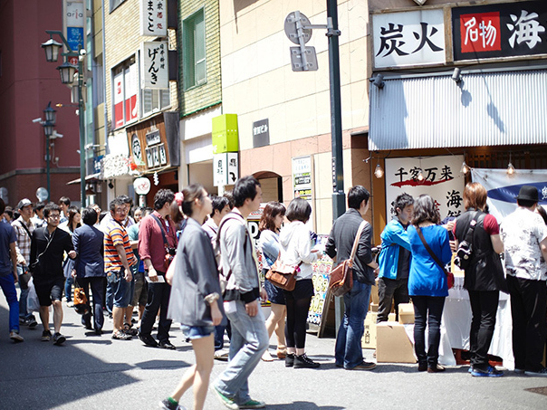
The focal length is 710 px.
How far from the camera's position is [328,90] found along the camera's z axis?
13.8 meters

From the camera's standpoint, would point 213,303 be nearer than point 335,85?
Yes

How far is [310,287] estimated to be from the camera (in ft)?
27.4

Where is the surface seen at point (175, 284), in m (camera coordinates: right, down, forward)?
(-0.80, 0.65, 5.80)

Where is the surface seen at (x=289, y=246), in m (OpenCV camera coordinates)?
(0.18, 0.49, 8.32)

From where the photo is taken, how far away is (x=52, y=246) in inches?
411

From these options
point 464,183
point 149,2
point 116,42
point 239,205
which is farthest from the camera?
point 116,42

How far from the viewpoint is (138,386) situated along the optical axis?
749 centimetres

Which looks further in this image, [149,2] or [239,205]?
[149,2]

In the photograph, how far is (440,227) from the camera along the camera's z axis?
7891mm

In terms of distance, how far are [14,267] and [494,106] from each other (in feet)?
26.4

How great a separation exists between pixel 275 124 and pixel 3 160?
114 ft

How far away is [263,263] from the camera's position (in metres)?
9.66

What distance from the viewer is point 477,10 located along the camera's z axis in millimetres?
12082

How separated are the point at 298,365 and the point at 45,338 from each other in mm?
4352

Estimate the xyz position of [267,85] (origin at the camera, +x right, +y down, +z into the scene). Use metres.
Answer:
(-0.13, -2.69, 16.03)

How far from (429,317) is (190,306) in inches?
129

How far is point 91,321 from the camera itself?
12550 millimetres

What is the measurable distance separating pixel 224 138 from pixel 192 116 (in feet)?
9.54

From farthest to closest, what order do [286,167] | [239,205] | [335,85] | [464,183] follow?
1. [286,167]
2. [464,183]
3. [335,85]
4. [239,205]

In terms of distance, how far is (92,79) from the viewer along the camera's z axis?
28.4m

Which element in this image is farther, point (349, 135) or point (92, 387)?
point (349, 135)

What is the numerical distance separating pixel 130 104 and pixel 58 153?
19360mm
